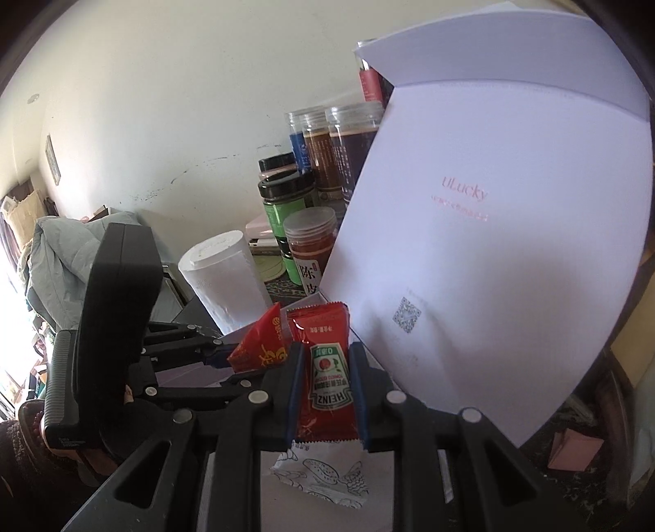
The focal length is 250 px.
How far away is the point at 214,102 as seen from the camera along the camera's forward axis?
0.364 meters

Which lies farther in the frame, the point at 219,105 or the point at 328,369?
the point at 219,105

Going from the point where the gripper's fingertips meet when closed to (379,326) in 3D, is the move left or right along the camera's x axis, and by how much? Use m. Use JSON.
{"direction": "right", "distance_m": 0.040}

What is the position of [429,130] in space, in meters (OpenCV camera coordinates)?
(0.077, -0.113, 0.150)

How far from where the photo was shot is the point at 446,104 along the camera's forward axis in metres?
0.134

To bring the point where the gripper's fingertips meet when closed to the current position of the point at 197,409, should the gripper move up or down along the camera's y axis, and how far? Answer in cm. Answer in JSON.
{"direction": "down", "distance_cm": 3.4}

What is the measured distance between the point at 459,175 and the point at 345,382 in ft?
0.447

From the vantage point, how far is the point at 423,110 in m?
0.154

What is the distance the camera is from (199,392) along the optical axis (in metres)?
0.120

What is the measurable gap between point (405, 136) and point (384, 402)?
0.191 meters

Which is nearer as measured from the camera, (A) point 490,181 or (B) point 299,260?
(A) point 490,181

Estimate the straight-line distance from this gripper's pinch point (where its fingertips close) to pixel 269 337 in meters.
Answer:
0.065

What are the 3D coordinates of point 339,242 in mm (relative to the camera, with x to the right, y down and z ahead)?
(13, -39, 238)

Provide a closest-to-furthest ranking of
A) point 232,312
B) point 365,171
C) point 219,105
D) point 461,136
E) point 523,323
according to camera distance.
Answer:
point 523,323 < point 461,136 < point 365,171 < point 232,312 < point 219,105

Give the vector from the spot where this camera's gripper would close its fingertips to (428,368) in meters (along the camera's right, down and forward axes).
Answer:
(0.064, 0.017, 0.012)

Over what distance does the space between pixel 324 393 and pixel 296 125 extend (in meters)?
0.342

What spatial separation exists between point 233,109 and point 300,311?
1.429 feet

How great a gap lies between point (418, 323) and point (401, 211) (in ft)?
0.264

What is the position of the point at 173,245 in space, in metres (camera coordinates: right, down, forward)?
(-0.495, -0.124, 0.709)

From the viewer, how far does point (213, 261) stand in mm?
226

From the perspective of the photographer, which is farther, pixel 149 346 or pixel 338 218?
pixel 338 218

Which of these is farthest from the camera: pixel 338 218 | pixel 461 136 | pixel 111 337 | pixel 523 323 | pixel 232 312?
pixel 338 218

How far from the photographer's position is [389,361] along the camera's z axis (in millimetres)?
172

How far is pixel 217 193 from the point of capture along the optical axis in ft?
1.665

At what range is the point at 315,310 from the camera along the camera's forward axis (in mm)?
141

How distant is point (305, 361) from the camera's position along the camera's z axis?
0.117m

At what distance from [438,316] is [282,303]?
0.249 meters
